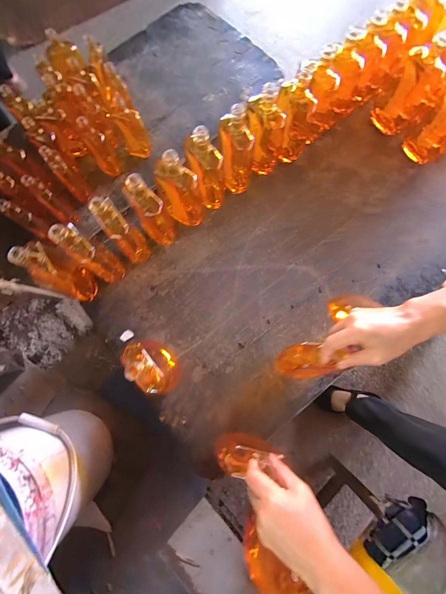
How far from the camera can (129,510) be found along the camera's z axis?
29.71 inches

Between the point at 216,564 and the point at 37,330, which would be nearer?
the point at 216,564

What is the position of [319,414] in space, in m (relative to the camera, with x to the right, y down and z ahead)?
(0.324, 0.396, 0.822)

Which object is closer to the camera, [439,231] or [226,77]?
[439,231]

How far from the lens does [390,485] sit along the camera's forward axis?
31.86 inches

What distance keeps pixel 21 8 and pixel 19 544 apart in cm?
186.2

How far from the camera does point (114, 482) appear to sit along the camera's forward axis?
76.6 cm

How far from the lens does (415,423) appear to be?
1.829 ft

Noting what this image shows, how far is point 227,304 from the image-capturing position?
0.582 meters

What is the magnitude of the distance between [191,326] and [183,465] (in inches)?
22.10

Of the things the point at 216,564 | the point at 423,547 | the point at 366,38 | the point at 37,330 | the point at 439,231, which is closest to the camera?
the point at 423,547

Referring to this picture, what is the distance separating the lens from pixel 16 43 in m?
1.148

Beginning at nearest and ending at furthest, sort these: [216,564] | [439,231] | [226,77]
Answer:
[439,231], [216,564], [226,77]

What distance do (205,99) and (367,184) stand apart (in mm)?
709

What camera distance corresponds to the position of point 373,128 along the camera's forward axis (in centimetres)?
67.2

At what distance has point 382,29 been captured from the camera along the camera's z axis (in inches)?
20.91

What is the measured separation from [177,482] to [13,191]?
3.456 ft

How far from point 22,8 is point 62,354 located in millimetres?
1525

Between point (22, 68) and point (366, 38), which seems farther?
point (22, 68)

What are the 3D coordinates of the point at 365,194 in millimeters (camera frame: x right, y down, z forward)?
(371, -268, 638)

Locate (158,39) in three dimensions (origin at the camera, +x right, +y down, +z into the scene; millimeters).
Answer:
(-273, -1097, 1043)

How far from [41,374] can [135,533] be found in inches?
22.48

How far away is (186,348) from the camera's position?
55.6cm
